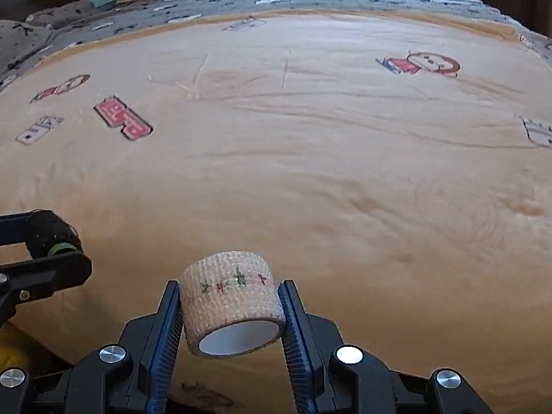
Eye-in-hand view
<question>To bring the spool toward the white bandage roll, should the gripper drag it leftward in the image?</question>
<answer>no</answer>
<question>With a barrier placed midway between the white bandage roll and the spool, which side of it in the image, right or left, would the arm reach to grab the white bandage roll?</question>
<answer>right</answer>
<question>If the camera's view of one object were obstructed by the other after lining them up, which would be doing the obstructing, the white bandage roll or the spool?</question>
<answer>the white bandage roll</answer>
